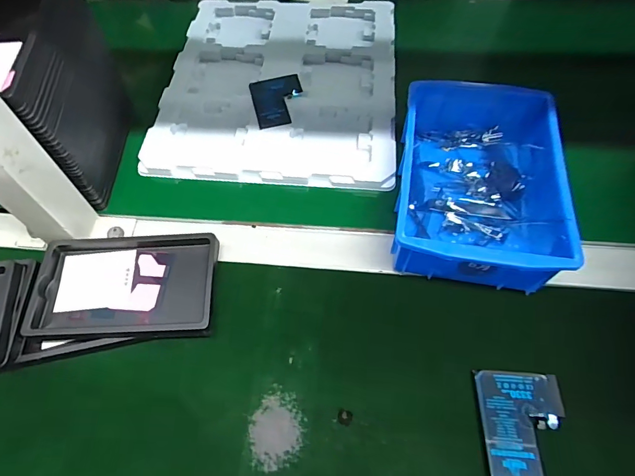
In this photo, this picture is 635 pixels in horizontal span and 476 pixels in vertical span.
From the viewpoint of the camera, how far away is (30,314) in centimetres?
32.7

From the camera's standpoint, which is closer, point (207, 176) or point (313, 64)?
point (207, 176)

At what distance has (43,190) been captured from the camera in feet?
1.05

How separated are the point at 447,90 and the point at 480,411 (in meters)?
0.30

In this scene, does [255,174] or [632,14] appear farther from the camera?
[632,14]

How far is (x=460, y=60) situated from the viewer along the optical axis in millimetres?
585

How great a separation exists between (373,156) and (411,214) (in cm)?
7.8

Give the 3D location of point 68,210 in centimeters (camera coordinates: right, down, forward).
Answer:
(-22.7, -2.5, 35.3)

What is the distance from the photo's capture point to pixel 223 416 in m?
0.31

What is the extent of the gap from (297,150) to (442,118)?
160 millimetres

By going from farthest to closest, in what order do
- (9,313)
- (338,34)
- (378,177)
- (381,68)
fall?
(338,34) → (381,68) → (378,177) → (9,313)

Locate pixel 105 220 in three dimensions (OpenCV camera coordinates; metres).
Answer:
(-0.220, -0.018, 0.402)

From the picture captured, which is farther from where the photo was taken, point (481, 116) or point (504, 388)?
point (481, 116)

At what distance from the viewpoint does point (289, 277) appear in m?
0.37

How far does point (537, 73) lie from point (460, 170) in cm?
24.0

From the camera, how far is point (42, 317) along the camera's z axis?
1.103 ft

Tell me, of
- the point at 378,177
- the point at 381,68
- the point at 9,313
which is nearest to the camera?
the point at 9,313

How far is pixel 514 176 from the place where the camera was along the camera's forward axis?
42.3 cm

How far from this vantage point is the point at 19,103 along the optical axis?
0.28 metres

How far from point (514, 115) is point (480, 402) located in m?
0.28

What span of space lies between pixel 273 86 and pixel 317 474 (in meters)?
0.41

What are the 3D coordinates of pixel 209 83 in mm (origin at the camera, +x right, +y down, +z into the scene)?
(-139, -198, 510)

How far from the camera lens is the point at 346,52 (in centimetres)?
53.6
